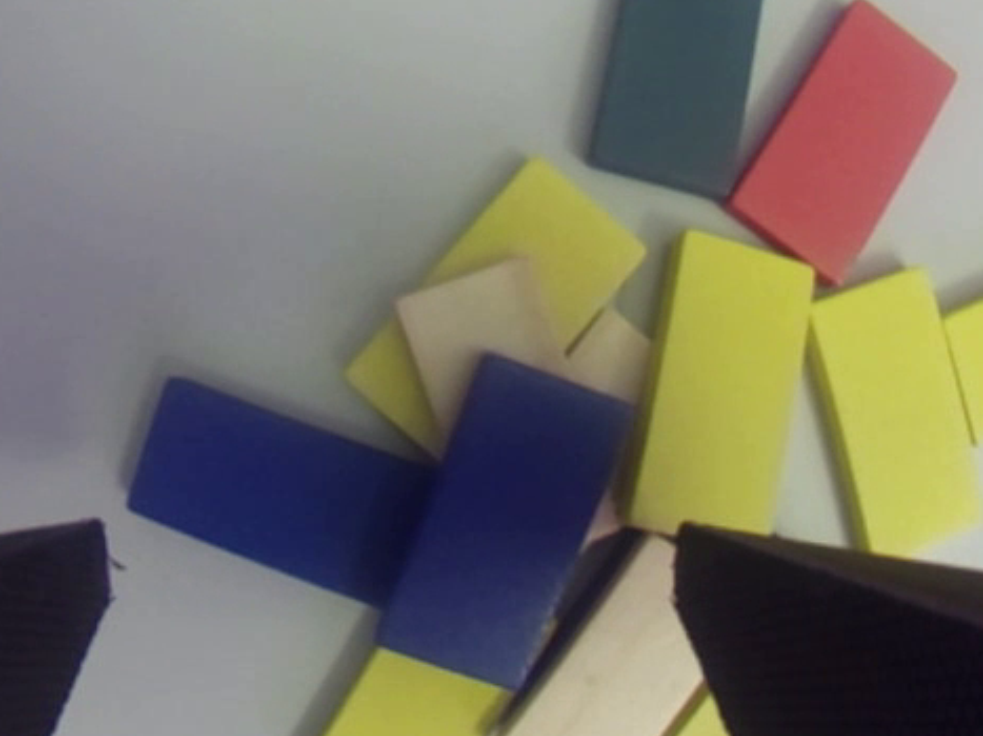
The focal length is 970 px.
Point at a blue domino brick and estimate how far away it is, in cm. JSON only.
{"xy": [247, 480], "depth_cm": 13.4}
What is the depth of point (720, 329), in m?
0.129
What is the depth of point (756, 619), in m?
0.088
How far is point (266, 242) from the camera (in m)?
0.142
